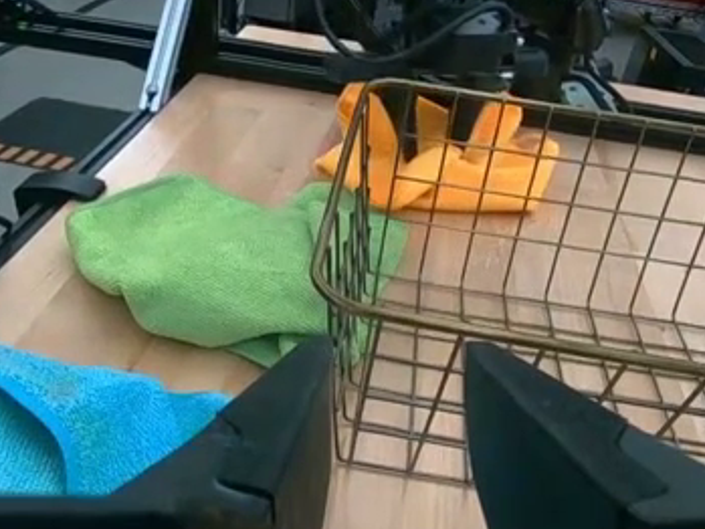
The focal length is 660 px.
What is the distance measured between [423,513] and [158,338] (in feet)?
0.563

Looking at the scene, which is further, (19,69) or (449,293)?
(19,69)

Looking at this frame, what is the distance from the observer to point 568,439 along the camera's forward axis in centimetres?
7.1

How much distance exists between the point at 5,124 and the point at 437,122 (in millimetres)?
2219

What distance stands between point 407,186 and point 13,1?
513 mm

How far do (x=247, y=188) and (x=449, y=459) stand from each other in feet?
0.901

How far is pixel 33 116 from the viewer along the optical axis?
229.8 centimetres

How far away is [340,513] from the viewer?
0.292 m

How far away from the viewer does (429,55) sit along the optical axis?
18.39 inches

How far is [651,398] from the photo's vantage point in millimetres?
370

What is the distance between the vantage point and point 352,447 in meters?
0.316

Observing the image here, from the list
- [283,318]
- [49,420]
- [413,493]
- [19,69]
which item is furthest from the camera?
[19,69]

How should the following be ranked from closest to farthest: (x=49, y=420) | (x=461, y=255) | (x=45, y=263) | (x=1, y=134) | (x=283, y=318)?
(x=49, y=420), (x=283, y=318), (x=45, y=263), (x=461, y=255), (x=1, y=134)

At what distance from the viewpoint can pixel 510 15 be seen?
469 millimetres

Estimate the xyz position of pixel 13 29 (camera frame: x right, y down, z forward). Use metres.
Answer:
(-0.368, -0.256, 0.695)

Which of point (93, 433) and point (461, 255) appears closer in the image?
point (93, 433)

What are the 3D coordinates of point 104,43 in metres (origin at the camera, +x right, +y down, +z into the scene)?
(-0.265, -0.236, 0.687)

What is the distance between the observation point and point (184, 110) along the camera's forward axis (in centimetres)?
60.9

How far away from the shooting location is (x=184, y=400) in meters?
0.292

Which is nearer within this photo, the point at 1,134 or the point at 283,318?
the point at 283,318

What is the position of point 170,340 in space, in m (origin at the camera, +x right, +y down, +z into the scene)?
(-0.102, 0.042, 0.366)

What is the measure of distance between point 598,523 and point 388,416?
0.282 metres

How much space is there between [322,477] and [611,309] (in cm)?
39.1
